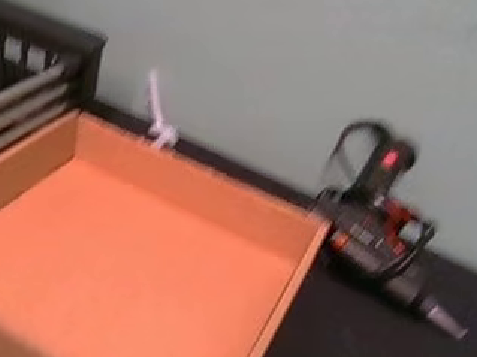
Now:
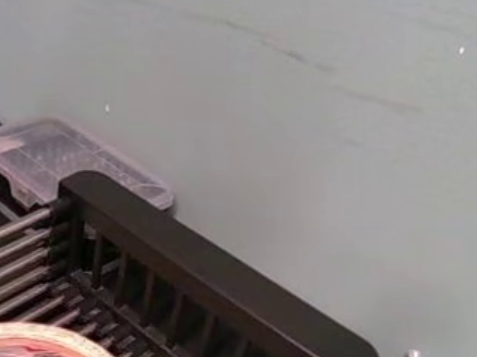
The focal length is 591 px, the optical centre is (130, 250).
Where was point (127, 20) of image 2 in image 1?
out of view
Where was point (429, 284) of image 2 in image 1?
[151, 16]
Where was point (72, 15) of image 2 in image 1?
out of view
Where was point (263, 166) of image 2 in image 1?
out of view
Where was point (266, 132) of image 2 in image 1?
out of view
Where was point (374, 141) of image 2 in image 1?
out of view
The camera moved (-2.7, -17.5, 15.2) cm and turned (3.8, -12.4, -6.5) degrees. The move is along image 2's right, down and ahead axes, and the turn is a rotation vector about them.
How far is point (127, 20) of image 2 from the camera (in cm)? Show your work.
In image 1: out of view, so can't triangulate
Depth ≈ 43.7 cm
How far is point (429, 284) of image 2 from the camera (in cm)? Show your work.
In image 1: (151, 16)
Lens distortion: small
Corrected for the turn = (151, 16) rotated by (-3.8, 12.4, 6.5) degrees = (305, 64)
Parallax in y = 64 − 284 = -220 px
Pixels from centre = 64 − 250 = -186 px
Depth = (focal length × move down − pixels from centre × move ahead) ÷ parallax = (591 × (-17.5) − (-186) × 15.2) ÷ (-220) = (-10342.5 − (-2827.2)) ÷ (-220) = -7515.3 ÷ (-220) = 34.2 cm
